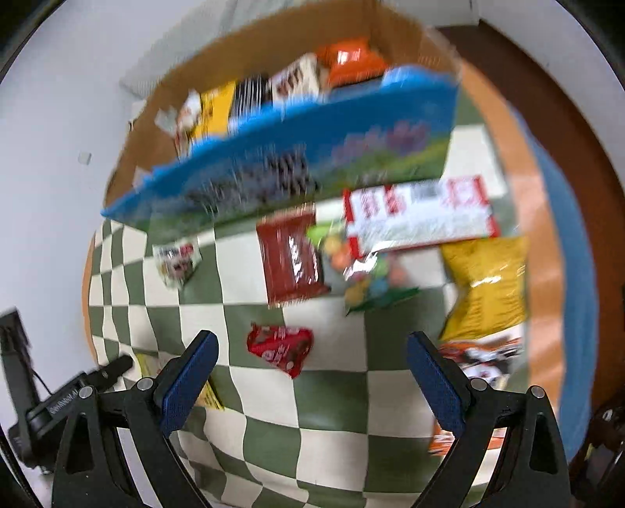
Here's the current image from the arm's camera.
- Depth to the small white packet at column 178, row 262, please. Give it in inches. No need to be exact. Don't guess: give "skip" if it isn't shown.
= 11
- Point to a cardboard box, then give the depth in inches. Don't guess: give "skip" if it isn't shown.
= column 305, row 164, 7in
- Give a pixel on a dark red pack, and its distance along the optical axis in inches. Don't guess: give "skip" if it isn't shown.
= column 291, row 256, 9in
- Compute the norm of the vector from point column 245, row 176 to point column 174, row 385. Give it in inches. No need to be exact.
= 6
- whether point column 374, row 380 is farther from the viewer than point column 166, row 191
Write 1 for yes and 0 for no.
= 1
- At which pixel can you see the green-and-cream checked table, and how far away, in inches? Don't guess: give "skip" if it isn't shown.
= column 332, row 395, 9in
